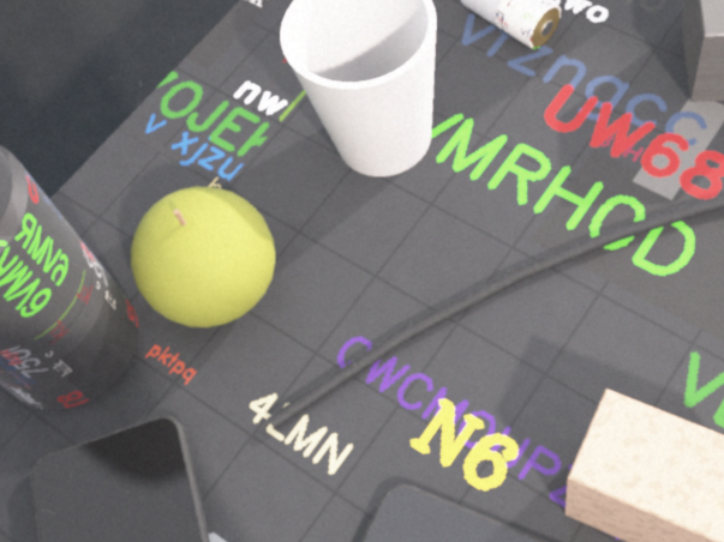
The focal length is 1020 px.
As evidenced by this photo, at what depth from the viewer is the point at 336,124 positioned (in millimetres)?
480

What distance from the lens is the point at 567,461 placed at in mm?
436

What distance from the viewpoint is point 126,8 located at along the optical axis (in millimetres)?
1041

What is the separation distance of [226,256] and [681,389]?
20.9 cm

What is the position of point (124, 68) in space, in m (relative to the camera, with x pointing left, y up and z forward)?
(0.248, 0.212, 1.081)

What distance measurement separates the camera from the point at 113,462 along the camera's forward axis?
461 millimetres

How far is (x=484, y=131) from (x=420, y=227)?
0.213ft

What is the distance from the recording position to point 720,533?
0.360 metres

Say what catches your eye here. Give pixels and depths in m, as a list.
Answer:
- cup (366, 46): 0.510 m
- battery (510, 5): 0.531 m

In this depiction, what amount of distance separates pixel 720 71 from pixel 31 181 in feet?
1.059

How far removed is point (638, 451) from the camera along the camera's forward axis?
37.9 centimetres

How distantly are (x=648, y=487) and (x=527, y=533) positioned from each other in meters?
0.071

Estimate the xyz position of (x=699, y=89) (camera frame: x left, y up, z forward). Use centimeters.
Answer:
(-17.0, 9.2, 50.4)

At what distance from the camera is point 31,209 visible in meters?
0.393

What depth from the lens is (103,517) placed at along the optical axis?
0.450m
